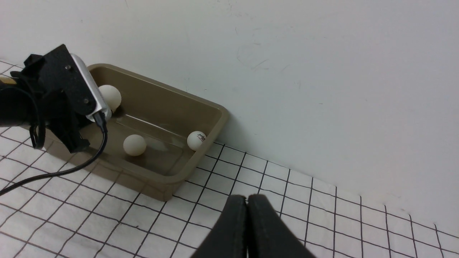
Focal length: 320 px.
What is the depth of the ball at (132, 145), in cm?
58.2
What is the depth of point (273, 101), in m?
0.587
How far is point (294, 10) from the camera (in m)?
0.476
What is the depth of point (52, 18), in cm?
64.6
